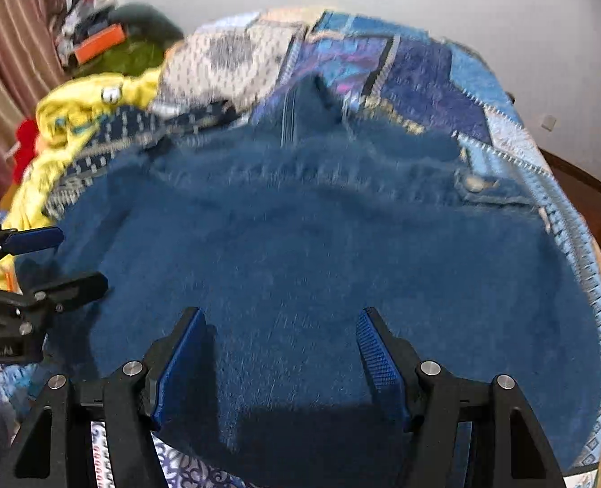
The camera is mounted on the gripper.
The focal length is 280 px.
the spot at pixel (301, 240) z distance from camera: 17.0 centimetres
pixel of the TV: Not in this picture
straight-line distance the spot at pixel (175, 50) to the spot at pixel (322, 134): 47.2 centimetres
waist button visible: Yes
